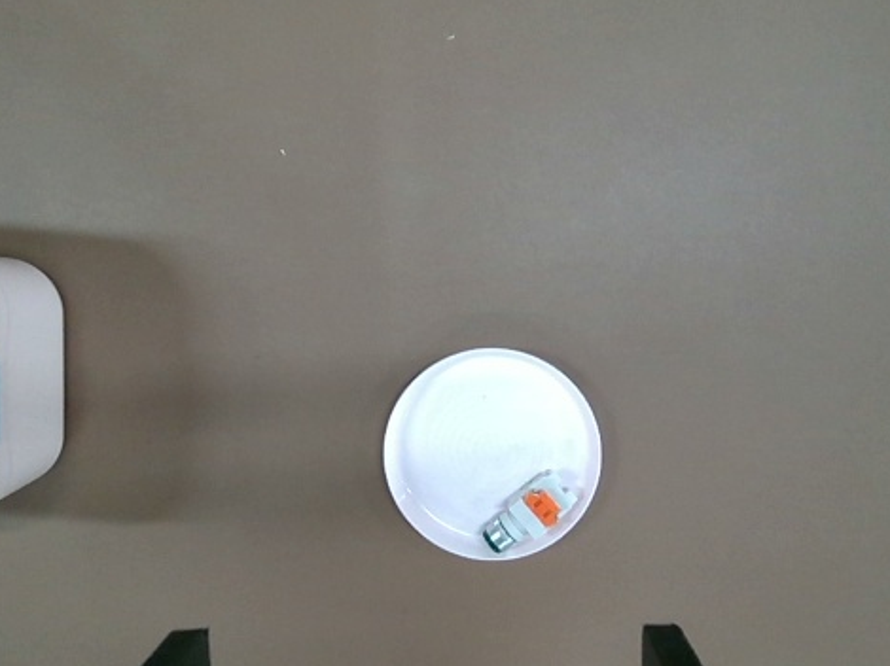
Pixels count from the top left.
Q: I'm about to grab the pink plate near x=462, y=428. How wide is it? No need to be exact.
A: 0.19 metres.
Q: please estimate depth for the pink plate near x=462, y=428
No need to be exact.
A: 0.63 metres.
